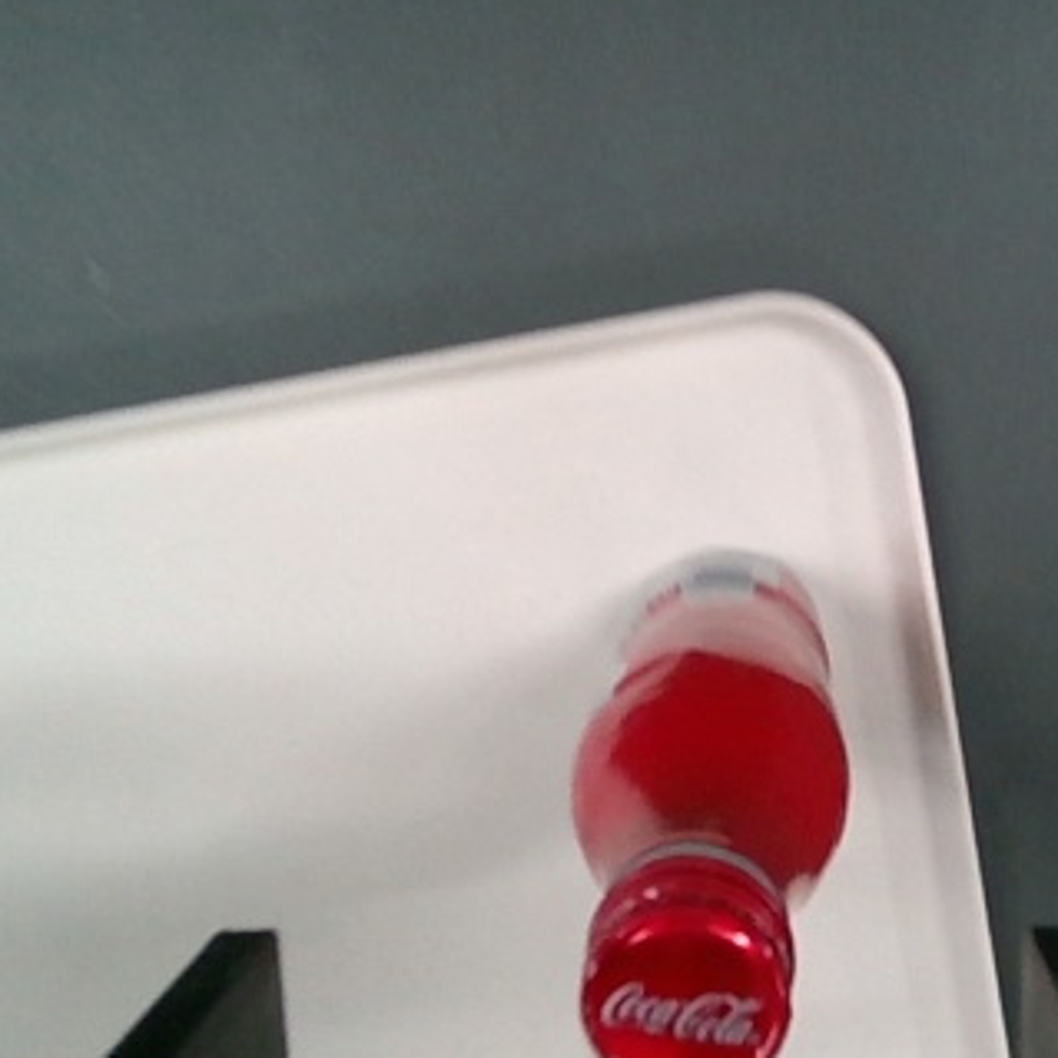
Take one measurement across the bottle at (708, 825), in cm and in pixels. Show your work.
Real span ≈ 4.9 cm
Endpoints: (578, 825), (840, 825)
Span in the image = 840 - 578 = 262 px
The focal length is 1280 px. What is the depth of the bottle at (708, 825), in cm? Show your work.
Depth = focal length × real span / span in the image = 1280 × 4.9 / 262 = 23.9 cm
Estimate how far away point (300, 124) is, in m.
0.319
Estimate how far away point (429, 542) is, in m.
0.333
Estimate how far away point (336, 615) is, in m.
0.336
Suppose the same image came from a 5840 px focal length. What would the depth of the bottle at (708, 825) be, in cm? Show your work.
Depth = focal length × real span / span in the image = 5840 × 4.9 / 262 = 109.2 cm
